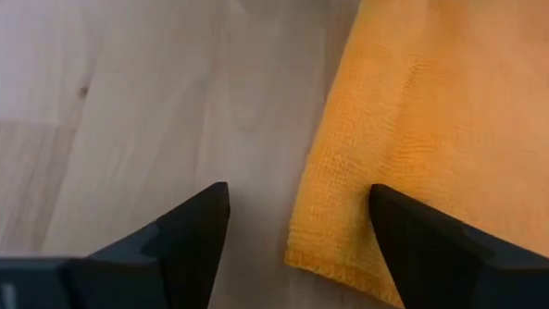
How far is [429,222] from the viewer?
0.08 meters

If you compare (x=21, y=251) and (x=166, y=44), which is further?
(x=166, y=44)

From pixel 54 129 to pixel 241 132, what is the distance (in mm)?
65

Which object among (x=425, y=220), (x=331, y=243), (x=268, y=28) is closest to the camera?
(x=425, y=220)

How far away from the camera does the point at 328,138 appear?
0.11 metres

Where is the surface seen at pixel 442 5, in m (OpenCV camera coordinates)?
(0.075, -0.067, 0.132)

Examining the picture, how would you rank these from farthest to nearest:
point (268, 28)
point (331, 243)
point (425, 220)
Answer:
point (268, 28) → point (331, 243) → point (425, 220)

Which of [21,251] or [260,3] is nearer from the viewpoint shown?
[21,251]

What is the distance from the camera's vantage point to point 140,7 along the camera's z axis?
11.9 cm

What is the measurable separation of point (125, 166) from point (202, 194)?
3.1cm

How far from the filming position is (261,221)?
10.2 cm

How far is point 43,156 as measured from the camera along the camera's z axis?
0.330 ft

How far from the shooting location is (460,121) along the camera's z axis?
0.12 meters

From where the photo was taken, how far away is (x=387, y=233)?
0.10 meters

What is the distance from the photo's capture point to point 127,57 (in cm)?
11.3

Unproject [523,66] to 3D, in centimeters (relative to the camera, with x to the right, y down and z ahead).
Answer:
(10.6, -3.8, 12.5)

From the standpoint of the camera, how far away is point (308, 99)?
4.54 inches

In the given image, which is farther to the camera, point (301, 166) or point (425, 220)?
point (301, 166)

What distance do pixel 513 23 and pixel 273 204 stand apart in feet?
0.44

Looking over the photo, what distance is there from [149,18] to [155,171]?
6.2 cm

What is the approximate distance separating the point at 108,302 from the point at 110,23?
11.1 centimetres

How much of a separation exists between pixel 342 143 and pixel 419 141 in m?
0.03

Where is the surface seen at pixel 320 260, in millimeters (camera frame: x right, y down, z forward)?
(15, 35, 98)
